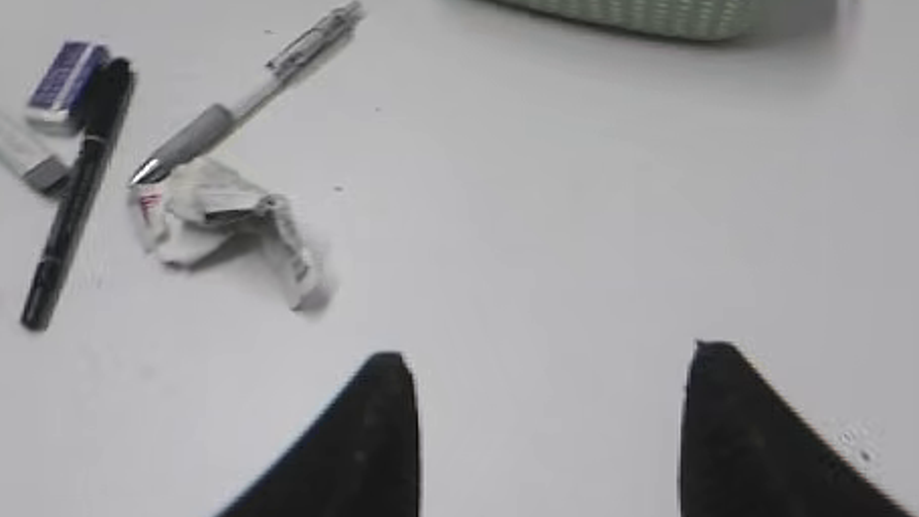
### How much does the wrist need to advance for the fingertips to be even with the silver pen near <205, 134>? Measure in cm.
31.3 centimeters

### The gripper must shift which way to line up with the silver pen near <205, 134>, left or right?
Left

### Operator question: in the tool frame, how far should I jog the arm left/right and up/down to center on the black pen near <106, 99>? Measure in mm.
Left 192 millimeters; down 60 millimeters

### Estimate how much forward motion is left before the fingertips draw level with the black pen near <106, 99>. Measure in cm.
32.6 centimeters

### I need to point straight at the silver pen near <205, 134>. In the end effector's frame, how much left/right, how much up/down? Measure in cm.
Left 14.7 centimeters; down 7.2 centimeters

